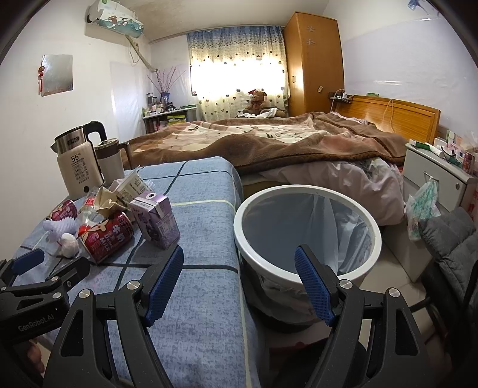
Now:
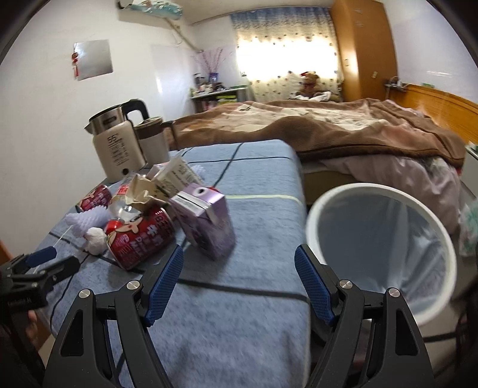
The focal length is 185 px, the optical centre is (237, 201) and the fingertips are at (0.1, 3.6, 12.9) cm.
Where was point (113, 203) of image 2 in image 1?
[82, 213]
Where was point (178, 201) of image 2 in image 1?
[135, 203]
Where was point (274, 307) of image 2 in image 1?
[210, 275]
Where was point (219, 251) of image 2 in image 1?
[167, 241]
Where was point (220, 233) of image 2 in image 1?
[166, 225]
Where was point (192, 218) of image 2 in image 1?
[145, 214]
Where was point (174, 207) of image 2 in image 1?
[132, 209]
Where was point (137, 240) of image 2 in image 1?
[105, 236]
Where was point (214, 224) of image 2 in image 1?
[162, 218]
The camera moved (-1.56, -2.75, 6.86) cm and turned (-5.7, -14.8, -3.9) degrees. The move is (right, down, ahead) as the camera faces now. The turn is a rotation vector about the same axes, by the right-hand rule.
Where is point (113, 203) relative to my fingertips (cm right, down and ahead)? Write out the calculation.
Match in image 1: (82, 213)
Lens distortion: too large to triangulate
Estimated depth ≈ 23.6 cm
Right of the camera ≈ -18.9 cm
Down from the camera ≈ 0.4 cm
Offset = (right, down, depth) − fingertips = (-18.9, 0.4, 23.6) − (0.1, 3.6, 12.9) = (-19.0, -3.2, 10.7) cm
Between the fingers? no
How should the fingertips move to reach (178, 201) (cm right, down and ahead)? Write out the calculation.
Match in image 1: (135, 203)
Lens distortion: large, but it has little effect on this depth
Corrected for the turn = (135, 203) rotated by (5.7, 14.8, 3.9) degrees = (191, 180)
Parallax in y = 180 − 201 = -21 px
Pixels from centre = 180 − 201 = -21 px
Depth = (focal length × move down − pixels from centre × move ahead) / parallax = (185 × (-2.75) − (-21) × 6.86) / (-21) = (-508.75 − (-144.06)) / (-21) = -364.69 / (-21) = 17.4 cm
Right of the camera ≈ -5.8 cm
Down from the camera ≈ 0.1 cm
Offset = (right, down, depth) − fingertips = (-5.8, 0.1, 17.4) − (0.1, 3.6, 12.9) = (-5.9, -3.5, 4.5) cm
Between the fingers? no
